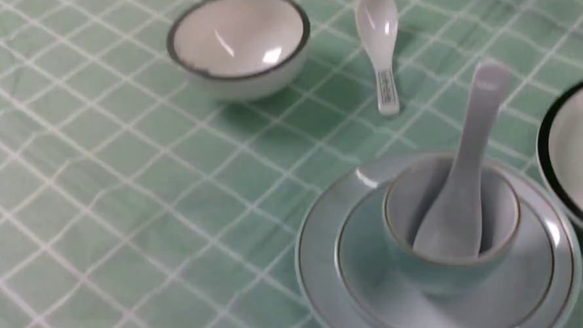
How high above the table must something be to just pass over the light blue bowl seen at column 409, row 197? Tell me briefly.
It reaches 9 cm.
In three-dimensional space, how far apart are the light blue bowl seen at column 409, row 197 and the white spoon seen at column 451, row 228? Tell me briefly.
approx 3 cm
